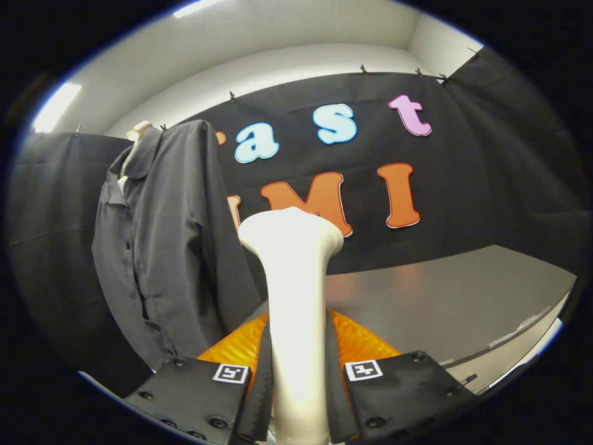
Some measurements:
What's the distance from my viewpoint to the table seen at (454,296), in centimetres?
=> Close to 20.9 centimetres.
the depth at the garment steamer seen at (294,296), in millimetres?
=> It's roughly 116 millimetres from the lens.
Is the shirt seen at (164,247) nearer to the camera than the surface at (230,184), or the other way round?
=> The closer one is the shirt seen at (164,247).
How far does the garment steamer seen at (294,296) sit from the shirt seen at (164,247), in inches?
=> The distance is about 10.5 inches.
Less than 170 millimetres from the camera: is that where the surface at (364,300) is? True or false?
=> false
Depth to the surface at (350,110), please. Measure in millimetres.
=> I'd estimate 834 millimetres.
